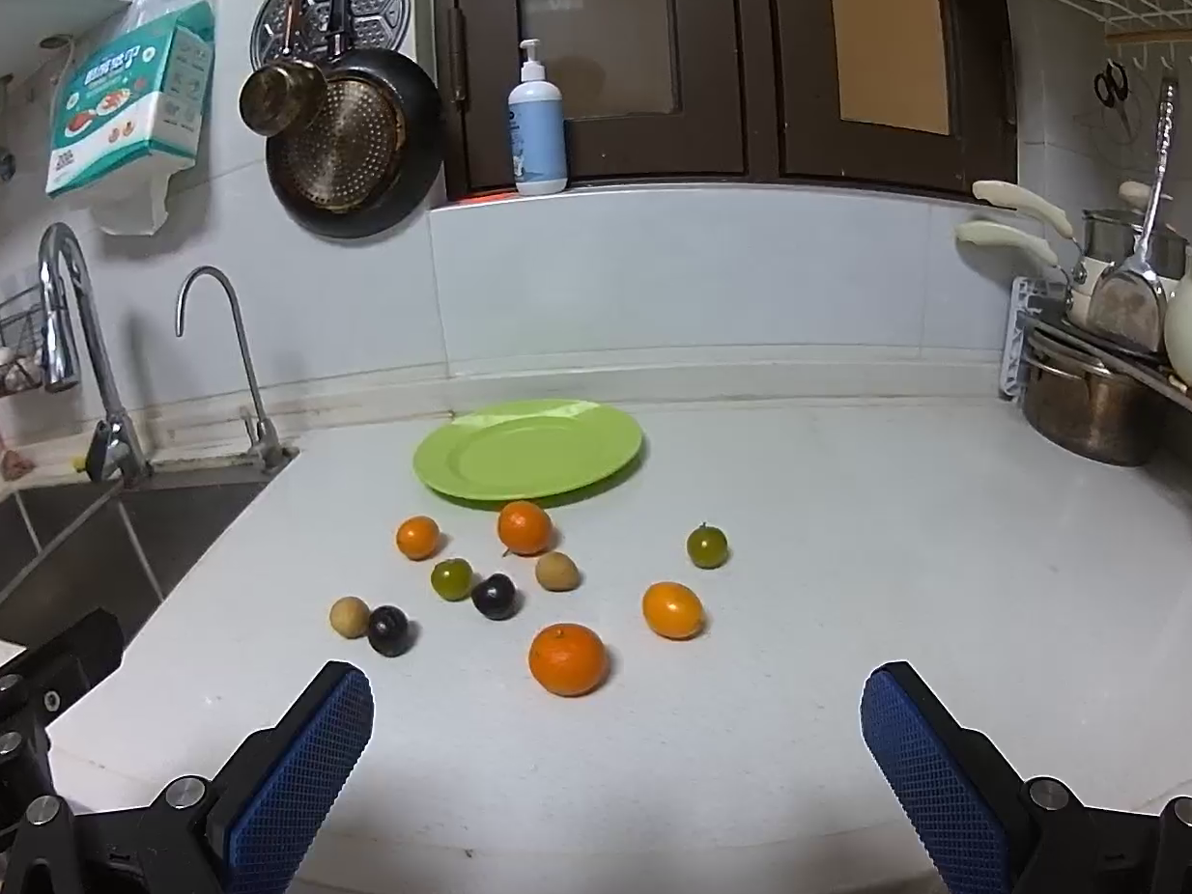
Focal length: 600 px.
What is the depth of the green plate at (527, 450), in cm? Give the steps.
Real size ≈ 21.9 cm
Edge pixels: (413, 462), (645, 444)
Apparent size = sqrt((645 - 413)^2 + (462 - 444)^2) = 233 px
Depth = focal length * real size / apparent size = 600 * 21.9 / 233 = 56.4 cm
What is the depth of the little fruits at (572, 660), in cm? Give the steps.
Real size ≈ 4.3 cm
Edge pixels: (527, 660), (610, 660)
Apparent size = 610 - 527 = 83 px
Depth = focal length * real size / apparent size = 600 * 4.3 / 83 = 31.1 cm
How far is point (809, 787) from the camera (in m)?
0.244
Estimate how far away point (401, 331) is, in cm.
66.1
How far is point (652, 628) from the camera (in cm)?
34.4
